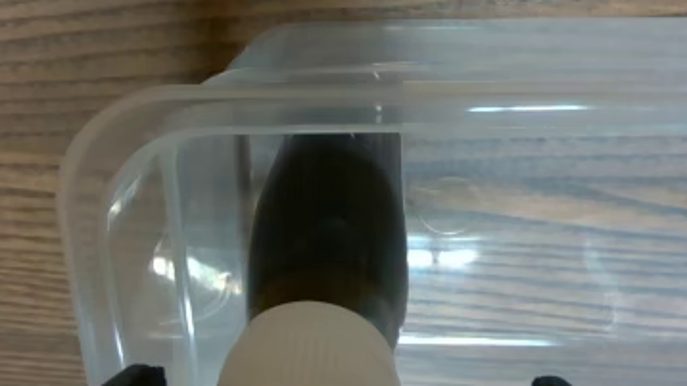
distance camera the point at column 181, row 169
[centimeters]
Maybe 19.8 cm.

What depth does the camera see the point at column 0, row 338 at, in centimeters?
22.9 cm, roughly.

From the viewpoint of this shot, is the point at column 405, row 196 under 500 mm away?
yes

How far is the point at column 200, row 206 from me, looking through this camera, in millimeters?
203 mm.

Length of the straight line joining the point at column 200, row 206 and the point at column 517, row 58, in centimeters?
About 10.9 cm.

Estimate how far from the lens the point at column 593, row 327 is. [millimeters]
The depth is 223 mm.

